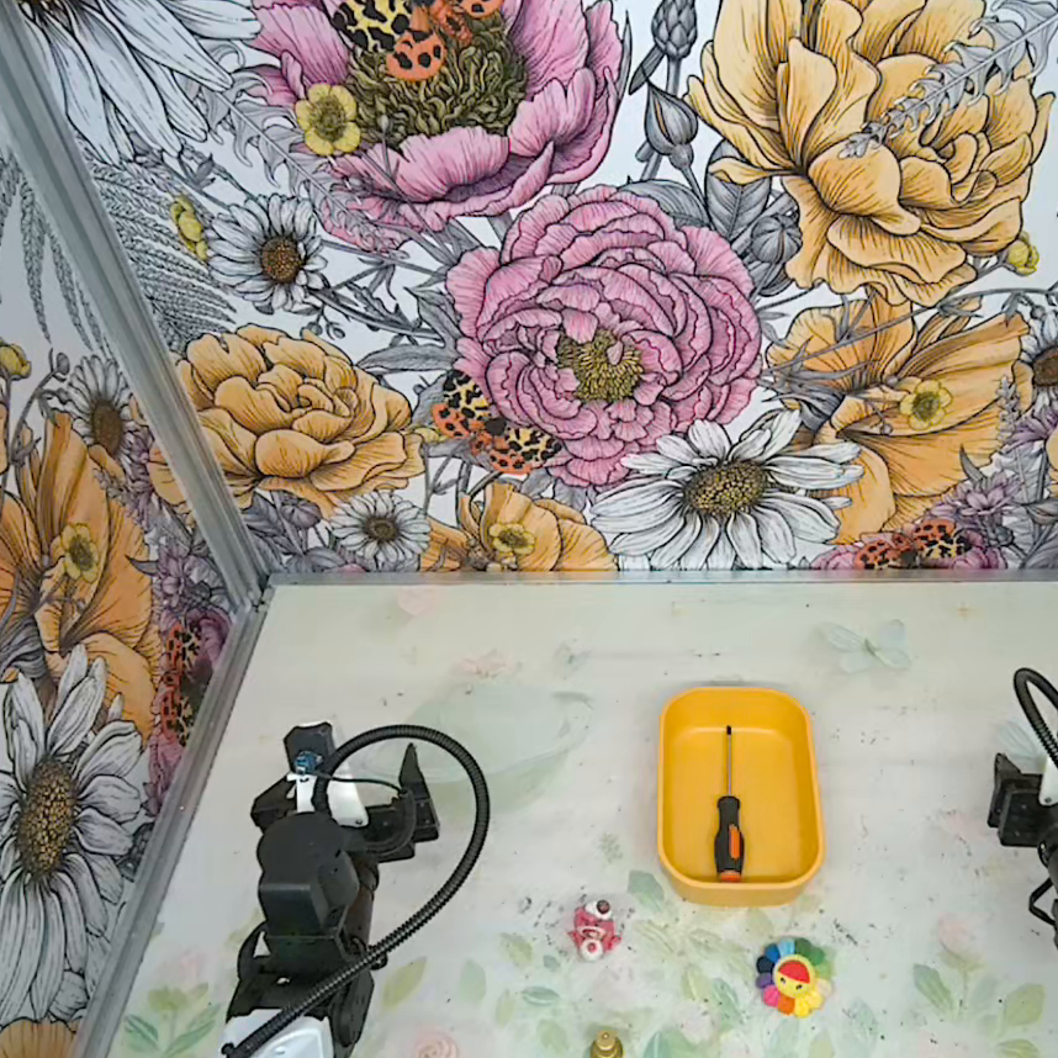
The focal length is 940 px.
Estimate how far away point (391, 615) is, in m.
1.20
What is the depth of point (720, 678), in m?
1.14
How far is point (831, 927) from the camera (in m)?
0.93
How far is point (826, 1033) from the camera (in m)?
0.86
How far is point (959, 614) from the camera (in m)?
1.22
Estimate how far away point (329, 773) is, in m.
0.70
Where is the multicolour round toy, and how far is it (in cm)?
(793, 973), 88.1 cm
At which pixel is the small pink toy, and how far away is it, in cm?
(594, 934), 87.9 cm
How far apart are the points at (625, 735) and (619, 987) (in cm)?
30.0
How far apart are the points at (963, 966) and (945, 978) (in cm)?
2.3
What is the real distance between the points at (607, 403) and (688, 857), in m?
0.52
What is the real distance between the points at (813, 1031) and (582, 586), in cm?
63.1
